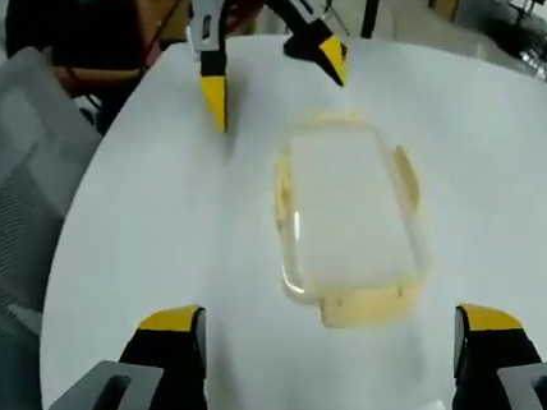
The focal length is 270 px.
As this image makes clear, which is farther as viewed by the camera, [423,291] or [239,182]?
[239,182]

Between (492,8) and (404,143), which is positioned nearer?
(404,143)

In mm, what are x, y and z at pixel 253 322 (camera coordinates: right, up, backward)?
(-16, -78, -170)

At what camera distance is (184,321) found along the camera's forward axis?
0.318 ft

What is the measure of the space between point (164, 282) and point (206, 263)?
37mm

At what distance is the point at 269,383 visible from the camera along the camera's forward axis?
0.478 feet

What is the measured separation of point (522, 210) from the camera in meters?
0.198

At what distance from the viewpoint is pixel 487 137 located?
0.266 meters

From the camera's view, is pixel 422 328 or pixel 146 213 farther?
pixel 146 213

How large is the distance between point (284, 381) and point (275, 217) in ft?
0.400

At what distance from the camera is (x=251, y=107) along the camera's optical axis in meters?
0.301

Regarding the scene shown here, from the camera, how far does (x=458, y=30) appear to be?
2832 millimetres

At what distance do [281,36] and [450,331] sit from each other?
1.685 ft

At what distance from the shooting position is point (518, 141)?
10.29 inches

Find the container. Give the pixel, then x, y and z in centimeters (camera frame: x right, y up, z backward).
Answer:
(344, 212), at (5.7, -0.7, -21.4)

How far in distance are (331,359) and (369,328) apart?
3.3 centimetres

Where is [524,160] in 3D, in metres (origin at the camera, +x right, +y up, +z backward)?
(0.327, 0.053, -0.240)

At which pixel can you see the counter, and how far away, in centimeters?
[529,199], 20.5 centimeters

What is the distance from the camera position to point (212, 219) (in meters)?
0.217
